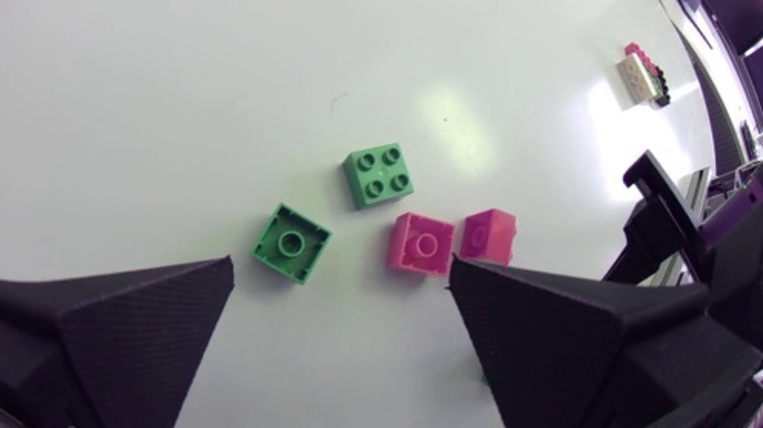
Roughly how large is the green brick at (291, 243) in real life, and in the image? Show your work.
True size ≈ 3.2 cm
Edges: (265, 229), (317, 258)
Size in pixels = √((317 - 265)² + (258 - 229)²) = 60 px
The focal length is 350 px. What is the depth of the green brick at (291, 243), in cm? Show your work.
Depth = focal length · true size / size in pixels = 350 · 3.2 / 60 = 18.7 cm
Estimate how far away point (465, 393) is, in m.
0.190
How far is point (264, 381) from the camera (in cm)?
16.9
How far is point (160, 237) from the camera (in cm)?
17.8
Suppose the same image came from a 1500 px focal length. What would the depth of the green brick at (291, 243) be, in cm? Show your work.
Depth = focal length · true size / size in pixels = 1500 · 3.2 / 60 = 80.0 cm
